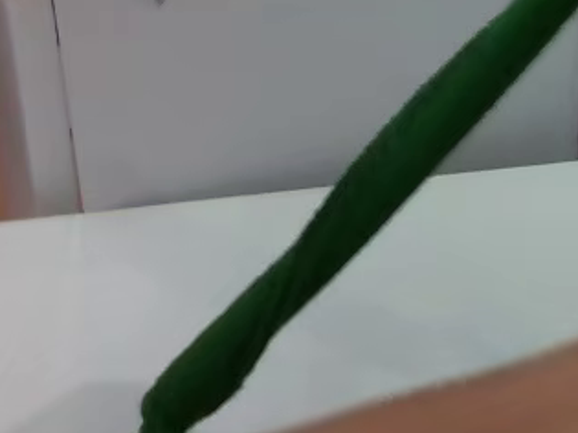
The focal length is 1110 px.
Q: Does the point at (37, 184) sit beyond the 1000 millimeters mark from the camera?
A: No.
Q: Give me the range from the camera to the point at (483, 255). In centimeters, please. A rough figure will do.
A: 62 centimeters.
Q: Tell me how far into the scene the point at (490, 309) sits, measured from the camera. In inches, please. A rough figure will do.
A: 22 inches.
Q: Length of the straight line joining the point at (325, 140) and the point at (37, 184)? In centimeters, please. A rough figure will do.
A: 19 centimeters.
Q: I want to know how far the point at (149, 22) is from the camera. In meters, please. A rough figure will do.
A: 0.71 meters.
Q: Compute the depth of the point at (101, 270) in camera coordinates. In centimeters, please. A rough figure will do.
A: 64 centimeters.
